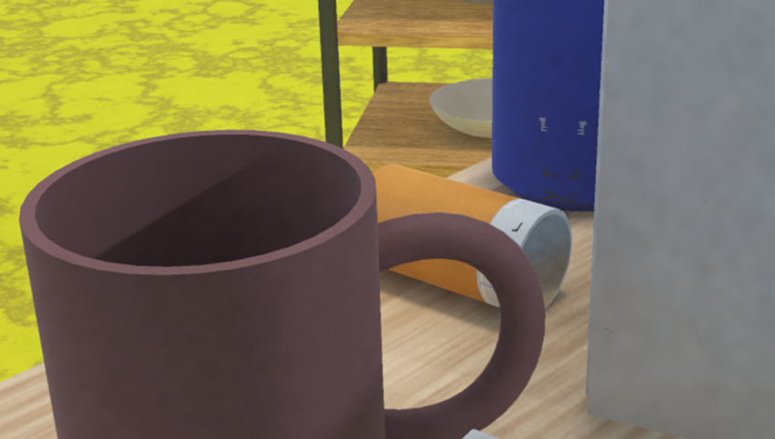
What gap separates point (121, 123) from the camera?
8.028 feet

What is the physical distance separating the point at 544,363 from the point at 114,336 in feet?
0.493

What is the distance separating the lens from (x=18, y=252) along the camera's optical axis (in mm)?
1918

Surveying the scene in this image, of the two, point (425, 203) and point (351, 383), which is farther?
point (425, 203)

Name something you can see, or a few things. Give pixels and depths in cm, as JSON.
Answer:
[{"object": "mug", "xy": [252, 315], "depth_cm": 21.7}]

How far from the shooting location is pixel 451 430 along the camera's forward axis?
269 millimetres

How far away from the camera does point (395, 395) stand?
322mm

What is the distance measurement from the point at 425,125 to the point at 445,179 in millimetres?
1114

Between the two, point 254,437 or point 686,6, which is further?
point 686,6

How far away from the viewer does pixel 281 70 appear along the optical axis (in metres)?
2.726

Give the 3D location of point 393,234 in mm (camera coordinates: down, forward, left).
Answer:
(3, 248, -1)

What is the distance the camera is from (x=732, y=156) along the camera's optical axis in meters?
0.266

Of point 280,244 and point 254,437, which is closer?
point 254,437

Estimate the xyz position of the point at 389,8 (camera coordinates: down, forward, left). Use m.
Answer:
(-0.246, 1.400, -0.003)

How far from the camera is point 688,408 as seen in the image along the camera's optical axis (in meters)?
0.297

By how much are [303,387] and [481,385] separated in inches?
2.18

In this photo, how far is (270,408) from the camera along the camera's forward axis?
22.6 cm

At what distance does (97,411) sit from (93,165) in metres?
0.058
